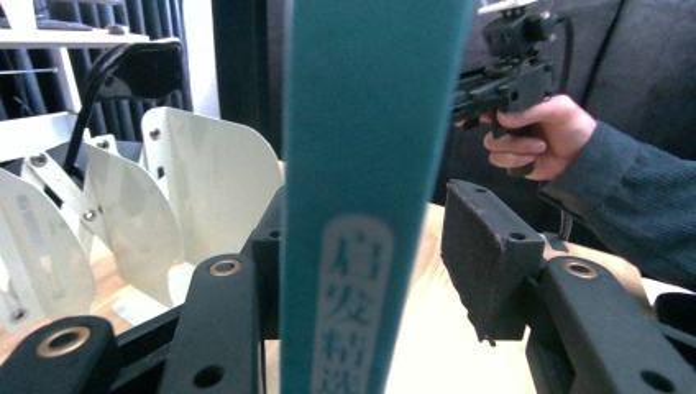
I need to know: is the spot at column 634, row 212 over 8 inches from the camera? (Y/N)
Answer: Y
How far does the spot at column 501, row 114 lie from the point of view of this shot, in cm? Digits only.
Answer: 31.0
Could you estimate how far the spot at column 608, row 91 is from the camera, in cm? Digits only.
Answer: 100.9
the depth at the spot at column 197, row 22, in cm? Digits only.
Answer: 227.2
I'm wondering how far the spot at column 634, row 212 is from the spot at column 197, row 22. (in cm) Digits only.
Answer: 256.8
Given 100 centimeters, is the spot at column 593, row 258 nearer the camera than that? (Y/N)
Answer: Y
